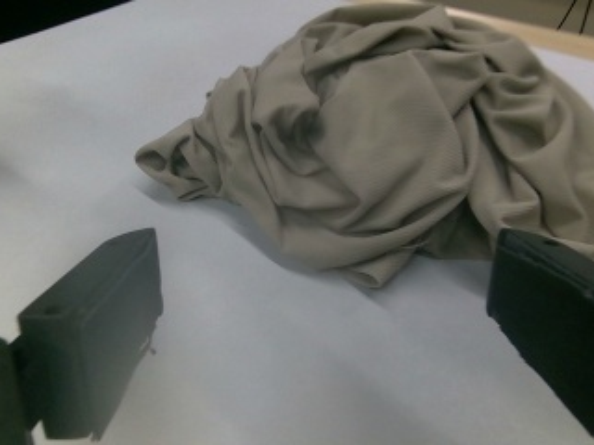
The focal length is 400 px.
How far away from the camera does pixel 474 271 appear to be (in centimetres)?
18.0

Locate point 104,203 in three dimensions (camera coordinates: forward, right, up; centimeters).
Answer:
(22.3, -10.8, 1.1)

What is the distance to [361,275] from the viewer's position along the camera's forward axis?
0.175 m

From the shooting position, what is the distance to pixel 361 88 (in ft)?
0.622

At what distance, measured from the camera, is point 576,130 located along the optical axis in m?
0.183

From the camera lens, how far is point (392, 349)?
158 mm

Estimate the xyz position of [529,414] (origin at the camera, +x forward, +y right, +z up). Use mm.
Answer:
(139, 80, -66)

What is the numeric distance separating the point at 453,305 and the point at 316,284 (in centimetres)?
5.8

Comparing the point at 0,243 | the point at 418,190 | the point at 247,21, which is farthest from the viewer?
the point at 247,21

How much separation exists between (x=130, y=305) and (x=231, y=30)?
364mm

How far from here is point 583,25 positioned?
47.33 inches

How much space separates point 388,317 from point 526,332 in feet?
0.275

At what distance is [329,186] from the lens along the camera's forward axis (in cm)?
18.2

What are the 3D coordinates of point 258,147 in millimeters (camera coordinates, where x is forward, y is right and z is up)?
(190, -18, 35)

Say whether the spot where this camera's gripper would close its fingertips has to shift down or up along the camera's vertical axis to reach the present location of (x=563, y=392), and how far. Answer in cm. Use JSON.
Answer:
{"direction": "down", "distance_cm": 2.5}

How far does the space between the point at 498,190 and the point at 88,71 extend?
13.14 inches

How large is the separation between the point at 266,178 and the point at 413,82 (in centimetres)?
7.8

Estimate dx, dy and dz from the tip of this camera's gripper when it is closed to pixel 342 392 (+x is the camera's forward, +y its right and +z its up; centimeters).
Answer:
(3.4, 1.0, -5.5)

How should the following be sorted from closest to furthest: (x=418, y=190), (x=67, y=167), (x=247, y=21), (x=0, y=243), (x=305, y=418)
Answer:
(x=305, y=418)
(x=418, y=190)
(x=0, y=243)
(x=67, y=167)
(x=247, y=21)

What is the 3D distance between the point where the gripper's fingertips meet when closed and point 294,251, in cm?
7.1

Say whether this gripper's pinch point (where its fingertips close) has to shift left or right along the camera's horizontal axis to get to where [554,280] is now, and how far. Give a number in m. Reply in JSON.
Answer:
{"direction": "right", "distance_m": 0.043}

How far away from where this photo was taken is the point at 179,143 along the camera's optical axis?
0.207 metres

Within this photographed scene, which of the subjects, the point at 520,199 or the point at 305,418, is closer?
the point at 305,418

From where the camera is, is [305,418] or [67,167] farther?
[67,167]

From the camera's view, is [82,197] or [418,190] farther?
[82,197]

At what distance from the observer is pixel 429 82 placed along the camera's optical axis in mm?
178

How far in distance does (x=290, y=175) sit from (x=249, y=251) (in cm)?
4.1
